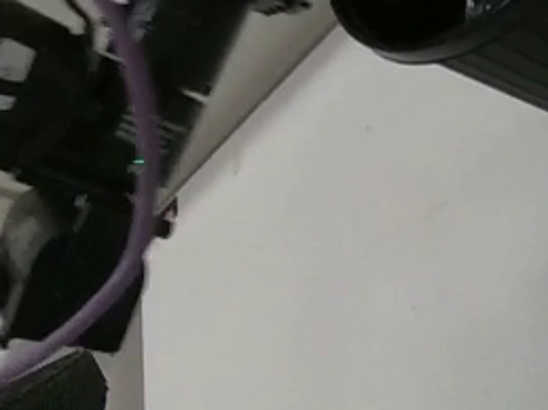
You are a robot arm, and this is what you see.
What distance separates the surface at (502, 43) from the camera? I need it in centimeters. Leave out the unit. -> 38.3
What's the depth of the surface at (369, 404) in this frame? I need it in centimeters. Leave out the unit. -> 76.5
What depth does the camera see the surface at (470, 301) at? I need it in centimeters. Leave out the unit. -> 69.4
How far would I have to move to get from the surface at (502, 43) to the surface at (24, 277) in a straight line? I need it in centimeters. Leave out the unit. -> 24.8
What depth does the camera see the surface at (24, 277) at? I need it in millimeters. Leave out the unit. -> 401
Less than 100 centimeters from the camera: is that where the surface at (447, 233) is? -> yes
